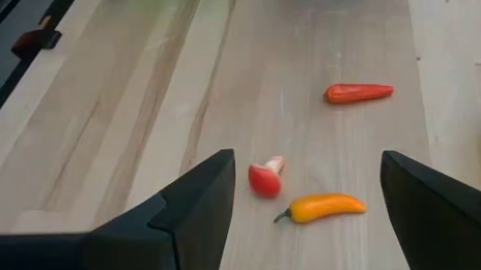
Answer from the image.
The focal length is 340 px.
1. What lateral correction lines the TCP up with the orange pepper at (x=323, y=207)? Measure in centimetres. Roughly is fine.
About 2 cm to the right, I think.
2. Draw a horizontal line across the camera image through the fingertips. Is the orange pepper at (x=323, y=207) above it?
No.
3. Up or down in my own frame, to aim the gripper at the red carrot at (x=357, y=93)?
It's down.
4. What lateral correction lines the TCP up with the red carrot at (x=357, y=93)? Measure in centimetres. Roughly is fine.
About 6 cm to the right, I think.
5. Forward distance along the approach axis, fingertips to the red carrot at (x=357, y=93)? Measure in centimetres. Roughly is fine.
Estimated 17 cm.
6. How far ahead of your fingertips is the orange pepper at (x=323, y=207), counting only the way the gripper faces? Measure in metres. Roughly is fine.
About 0.10 m along the axis.
